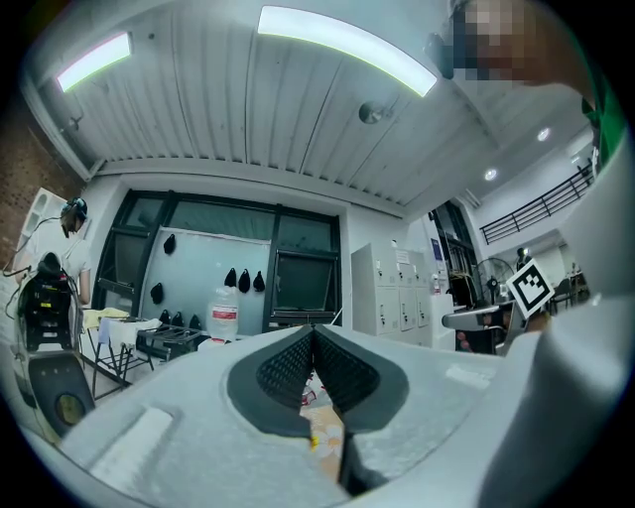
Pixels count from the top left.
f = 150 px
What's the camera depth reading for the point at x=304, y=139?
approx. 149 cm
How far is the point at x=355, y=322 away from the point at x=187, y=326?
approx. 197 cm
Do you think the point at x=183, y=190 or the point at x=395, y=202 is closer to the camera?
the point at x=183, y=190
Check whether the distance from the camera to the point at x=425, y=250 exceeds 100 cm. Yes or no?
yes
